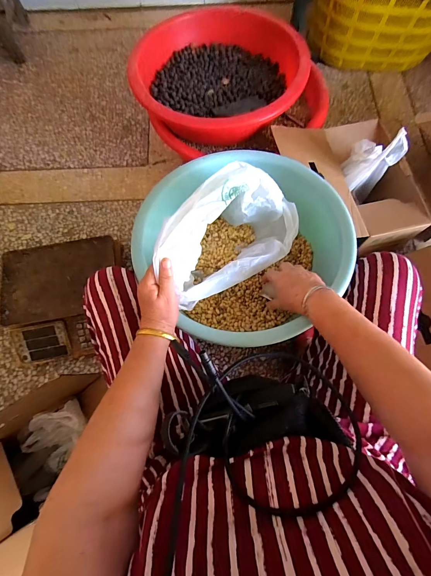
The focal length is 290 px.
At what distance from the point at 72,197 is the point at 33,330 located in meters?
0.52

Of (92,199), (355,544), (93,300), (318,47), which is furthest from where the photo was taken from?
(318,47)

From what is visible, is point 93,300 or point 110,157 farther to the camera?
point 110,157

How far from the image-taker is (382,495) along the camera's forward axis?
26.1cm

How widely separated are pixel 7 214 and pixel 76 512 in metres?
1.15

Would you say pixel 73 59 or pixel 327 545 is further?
pixel 73 59

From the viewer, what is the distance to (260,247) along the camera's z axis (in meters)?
0.56

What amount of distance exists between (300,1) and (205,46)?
1.876 feet

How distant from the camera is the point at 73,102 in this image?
1.25 meters

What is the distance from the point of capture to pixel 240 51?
96.5cm

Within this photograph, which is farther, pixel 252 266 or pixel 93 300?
pixel 252 266

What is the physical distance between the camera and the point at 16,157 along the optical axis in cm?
116.7

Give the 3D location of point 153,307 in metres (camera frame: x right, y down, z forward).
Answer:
(-0.086, 0.026, 0.399)

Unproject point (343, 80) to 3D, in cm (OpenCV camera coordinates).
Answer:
(57.4, -92.9, 129.6)

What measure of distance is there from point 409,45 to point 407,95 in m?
0.18

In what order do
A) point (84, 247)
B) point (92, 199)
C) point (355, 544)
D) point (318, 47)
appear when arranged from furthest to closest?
1. point (318, 47)
2. point (92, 199)
3. point (84, 247)
4. point (355, 544)

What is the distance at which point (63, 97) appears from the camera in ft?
4.12

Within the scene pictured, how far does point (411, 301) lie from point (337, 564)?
15.10 inches

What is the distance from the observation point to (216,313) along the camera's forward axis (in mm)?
547

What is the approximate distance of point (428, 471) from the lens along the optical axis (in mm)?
280

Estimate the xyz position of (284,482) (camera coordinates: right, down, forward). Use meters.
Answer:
(0.068, 0.193, 0.287)

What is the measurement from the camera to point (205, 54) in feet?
3.16

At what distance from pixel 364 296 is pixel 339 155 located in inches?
26.58
